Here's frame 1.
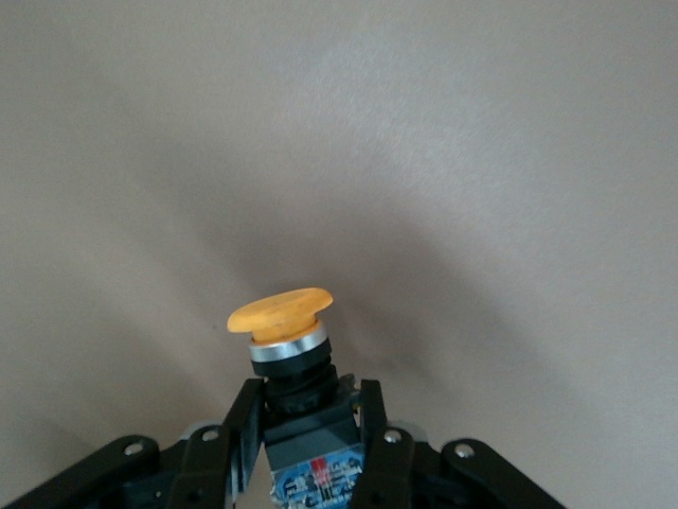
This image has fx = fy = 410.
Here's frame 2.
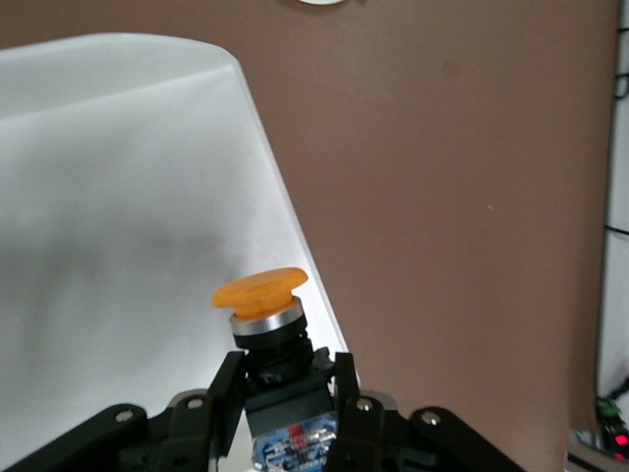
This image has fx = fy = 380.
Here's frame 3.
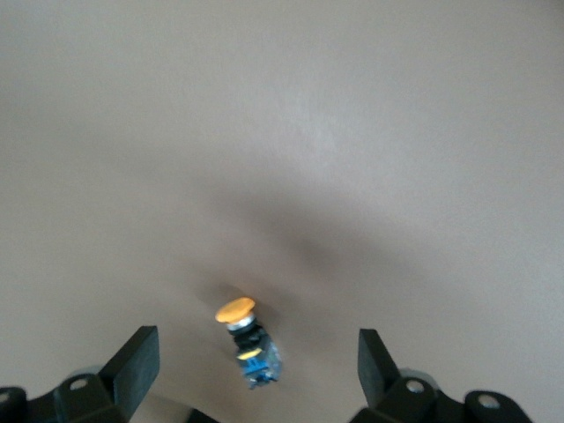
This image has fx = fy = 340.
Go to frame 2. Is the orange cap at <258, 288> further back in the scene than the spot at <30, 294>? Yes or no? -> no
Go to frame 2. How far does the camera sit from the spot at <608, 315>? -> 55.2 cm
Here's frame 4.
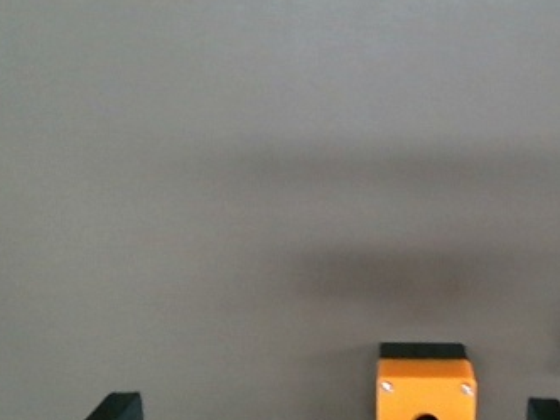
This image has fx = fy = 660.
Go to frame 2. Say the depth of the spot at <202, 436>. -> 10.0 cm
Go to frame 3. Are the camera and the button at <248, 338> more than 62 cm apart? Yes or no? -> no
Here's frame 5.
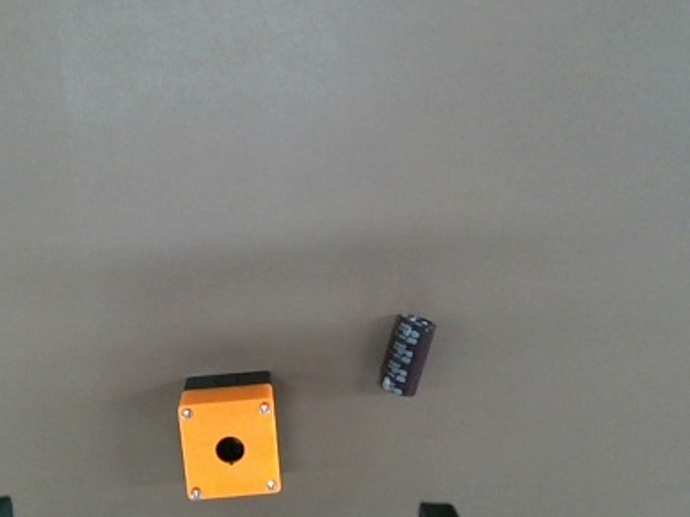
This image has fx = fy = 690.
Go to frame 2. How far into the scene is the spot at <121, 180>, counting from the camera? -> 25.6 cm
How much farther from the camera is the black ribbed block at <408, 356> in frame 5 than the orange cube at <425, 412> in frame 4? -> 7.5 cm
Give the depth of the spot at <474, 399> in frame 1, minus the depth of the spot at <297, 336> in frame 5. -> -35.5 cm
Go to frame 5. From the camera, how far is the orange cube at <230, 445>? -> 52.2 cm
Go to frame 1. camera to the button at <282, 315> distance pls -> 14.7 cm
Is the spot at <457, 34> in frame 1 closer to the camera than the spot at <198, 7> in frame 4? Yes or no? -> yes
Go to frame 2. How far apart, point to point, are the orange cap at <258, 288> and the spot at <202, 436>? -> 6.1 cm
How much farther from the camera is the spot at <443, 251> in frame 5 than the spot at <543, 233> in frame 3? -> 25.9 cm
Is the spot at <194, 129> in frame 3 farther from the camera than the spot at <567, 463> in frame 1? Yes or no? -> yes
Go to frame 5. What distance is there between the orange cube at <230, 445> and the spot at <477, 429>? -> 21.4 cm
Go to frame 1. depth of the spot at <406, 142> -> 19.2 cm
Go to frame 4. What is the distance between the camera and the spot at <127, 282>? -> 55.7 cm
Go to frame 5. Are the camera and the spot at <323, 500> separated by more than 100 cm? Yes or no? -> no
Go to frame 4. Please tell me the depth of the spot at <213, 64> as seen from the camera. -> 50.5 cm
